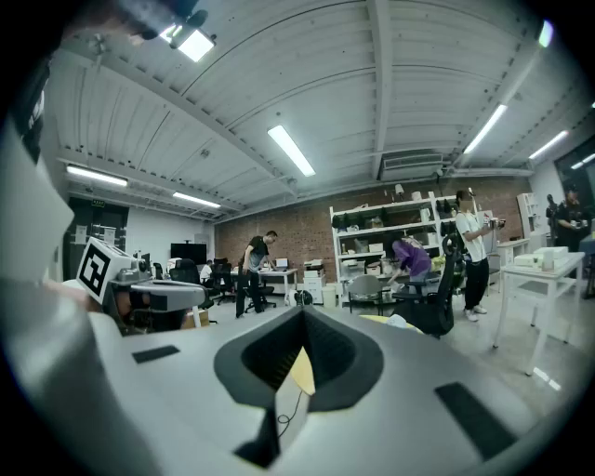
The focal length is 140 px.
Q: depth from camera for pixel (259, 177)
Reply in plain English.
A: From the lens, pixel (259, 177) is about 298.4 cm away.
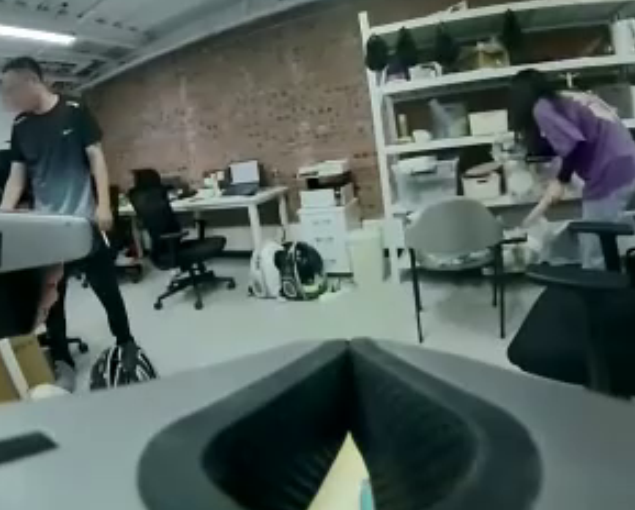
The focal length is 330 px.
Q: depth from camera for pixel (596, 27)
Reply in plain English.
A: From the lens, pixel (596, 27) is about 172.5 cm away.
